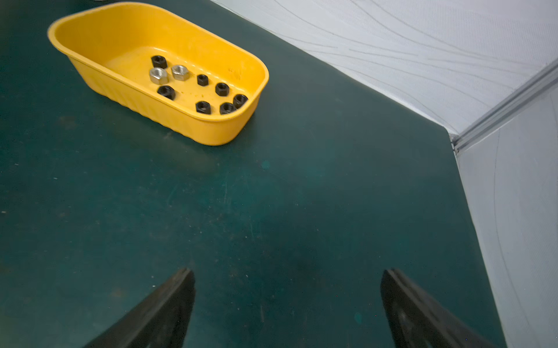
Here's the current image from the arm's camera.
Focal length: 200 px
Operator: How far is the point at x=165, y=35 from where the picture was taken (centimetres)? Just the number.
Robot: 35.4
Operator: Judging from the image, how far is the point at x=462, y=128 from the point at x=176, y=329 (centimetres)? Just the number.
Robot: 70.9
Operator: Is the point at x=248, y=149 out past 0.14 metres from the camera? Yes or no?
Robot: yes
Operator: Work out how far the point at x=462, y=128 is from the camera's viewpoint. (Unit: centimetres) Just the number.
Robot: 52.3
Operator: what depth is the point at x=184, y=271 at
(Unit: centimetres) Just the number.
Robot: 8.9
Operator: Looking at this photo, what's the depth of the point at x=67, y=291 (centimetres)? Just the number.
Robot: 17.1
